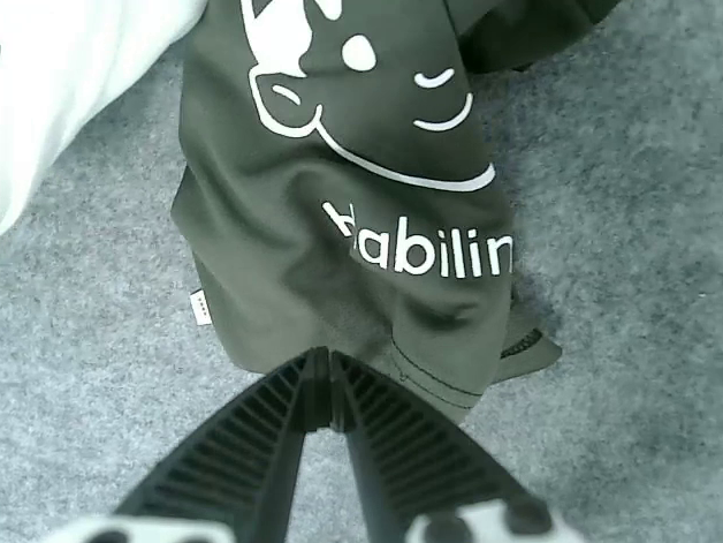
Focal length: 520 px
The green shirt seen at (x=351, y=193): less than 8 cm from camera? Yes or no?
No.

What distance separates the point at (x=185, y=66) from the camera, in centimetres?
15.8 cm.

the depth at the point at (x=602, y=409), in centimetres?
21.4 cm.

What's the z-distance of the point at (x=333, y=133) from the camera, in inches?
6.0 in.

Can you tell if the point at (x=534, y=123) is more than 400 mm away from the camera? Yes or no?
No.

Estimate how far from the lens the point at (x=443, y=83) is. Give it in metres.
0.138 m.

